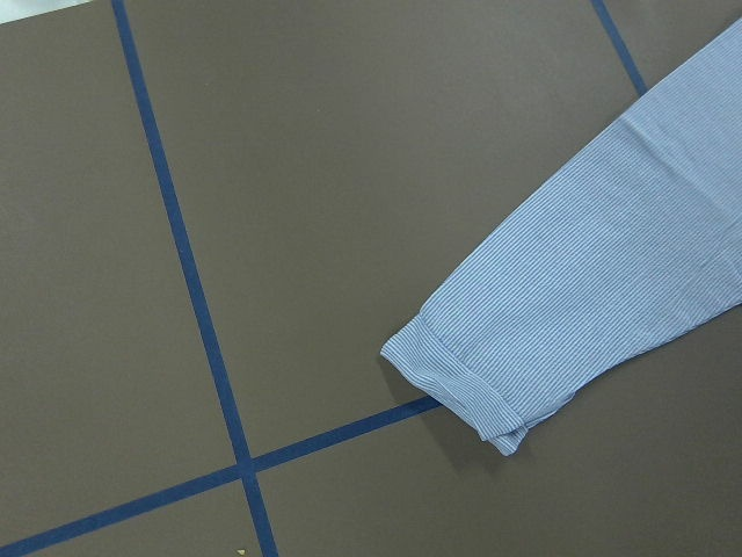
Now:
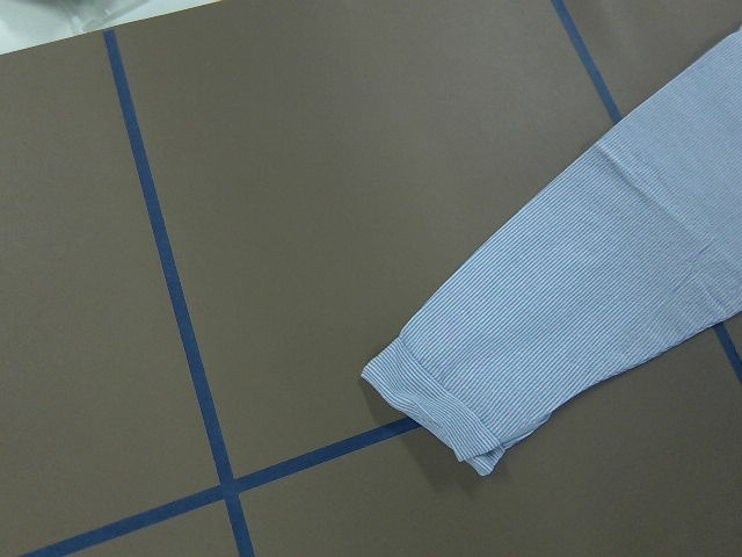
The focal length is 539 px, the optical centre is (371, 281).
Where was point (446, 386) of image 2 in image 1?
[468, 365]
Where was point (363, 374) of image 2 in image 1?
[382, 352]
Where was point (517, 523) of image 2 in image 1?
[541, 504]
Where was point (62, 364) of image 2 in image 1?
[72, 342]
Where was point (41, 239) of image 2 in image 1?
[49, 213]
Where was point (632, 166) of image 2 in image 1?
[658, 139]
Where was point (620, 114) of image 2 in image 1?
[646, 85]
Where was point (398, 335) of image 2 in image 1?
[418, 313]
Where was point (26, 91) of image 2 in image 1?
[31, 60]
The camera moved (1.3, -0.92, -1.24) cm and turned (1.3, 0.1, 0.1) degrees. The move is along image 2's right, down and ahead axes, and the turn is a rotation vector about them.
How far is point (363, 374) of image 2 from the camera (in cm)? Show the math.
Same point in image 1: (382, 352)
Lens distortion: small
Without the rotation = (382, 352) rotated by (-1.3, -0.1, -0.1) degrees = (381, 364)
Shift in x = 381 - 363 = 18 px
Pixels from centre = 381 - 371 = 10 px
Depth = (focal length · move right - pixels from centre · move ahead) / shift = (539 · 1.3 - 10 · (-1.24)) / 18 = (700.7 - (-12.4)) / 18 = 713.1 / 18 = 39.6 cm
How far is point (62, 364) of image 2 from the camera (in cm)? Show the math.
Same point in image 1: (72, 342)
Lens distortion: small
Without the rotation = (72, 342) rotated by (-1.3, -0.1, -0.1) degrees = (70, 355)
Shift in y = 355 - 364 = -9 px, too small to triangulate
Depth ≈ 39.1 cm
